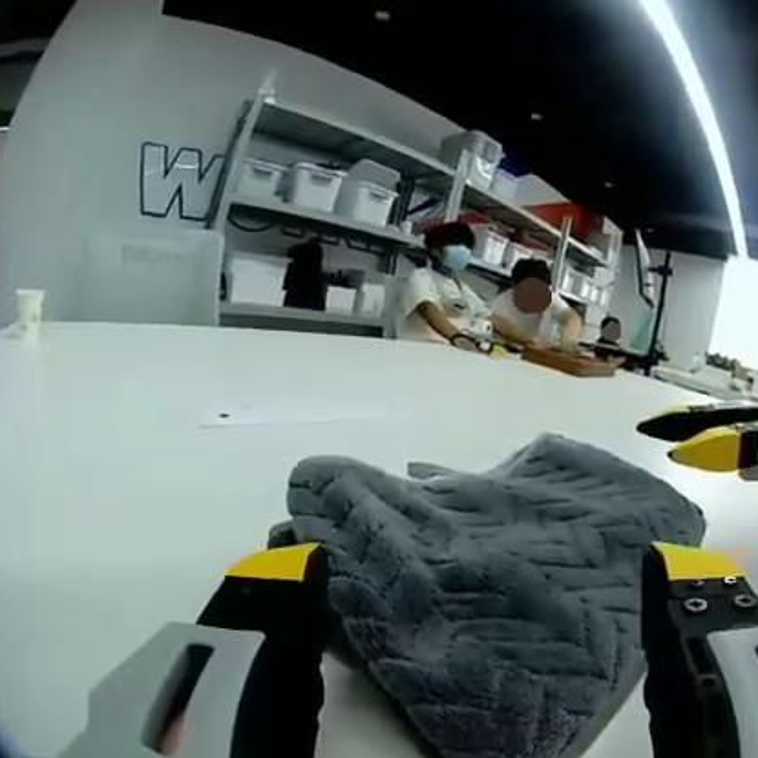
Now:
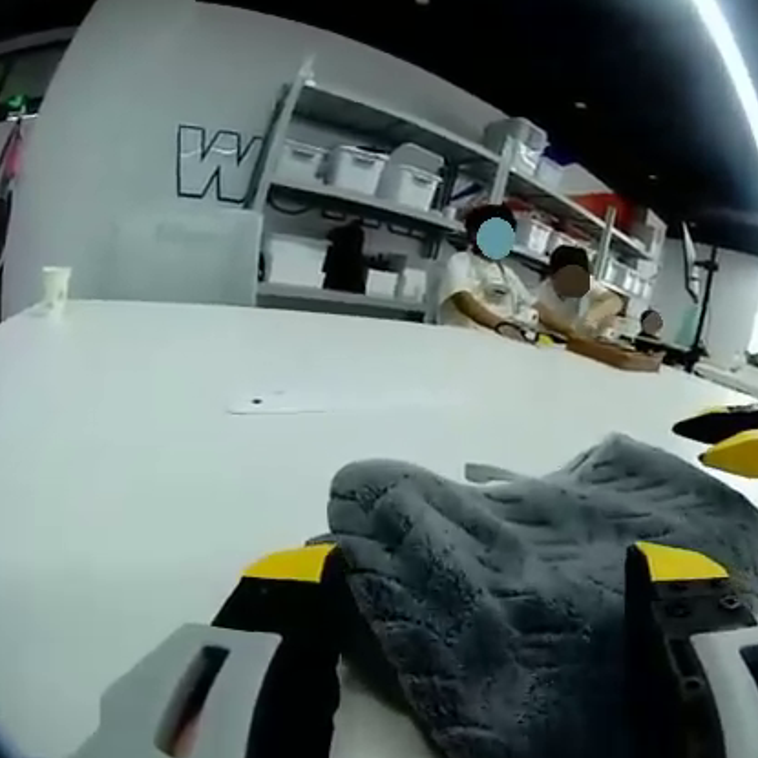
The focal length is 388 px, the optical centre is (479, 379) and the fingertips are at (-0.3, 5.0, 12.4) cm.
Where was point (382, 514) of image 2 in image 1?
[330, 498]
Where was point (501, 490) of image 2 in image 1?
[438, 483]
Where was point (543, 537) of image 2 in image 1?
[472, 520]
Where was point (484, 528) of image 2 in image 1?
[418, 512]
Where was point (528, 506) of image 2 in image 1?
[460, 496]
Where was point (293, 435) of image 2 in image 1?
[257, 444]
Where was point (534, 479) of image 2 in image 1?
[471, 474]
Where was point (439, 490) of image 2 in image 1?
[380, 480]
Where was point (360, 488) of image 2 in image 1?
[312, 478]
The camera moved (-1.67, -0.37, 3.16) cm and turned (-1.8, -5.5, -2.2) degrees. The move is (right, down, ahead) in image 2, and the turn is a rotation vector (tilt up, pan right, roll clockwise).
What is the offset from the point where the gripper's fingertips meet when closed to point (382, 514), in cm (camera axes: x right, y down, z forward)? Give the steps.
Same point in image 1: (330, 498)
Lens distortion: too large to triangulate
Depth ≈ 12.8 cm
Right of the camera ≈ -3.4 cm
Down from the camera ≈ 4.8 cm
From the fingertips = (right, down, depth) − fingertips = (-3.4, 4.8, 12.8) − (-0.3, 5.0, 12.4) = (-3.1, -0.2, 0.4) cm
Would closing now pinch that exact spot? maybe
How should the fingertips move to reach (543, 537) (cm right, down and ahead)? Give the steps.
Same point in image 1: (472, 520)
Lens distortion: too large to triangulate
Depth ≈ 16.4 cm
Right of the camera ≈ 2.9 cm
Down from the camera ≈ 7.2 cm
From the fingertips = (right, down, depth) − fingertips = (2.9, 7.2, 16.4) − (-0.3, 5.0, 12.4) = (3.2, 2.2, 4.0) cm
Would closing now pinch that exact spot? no
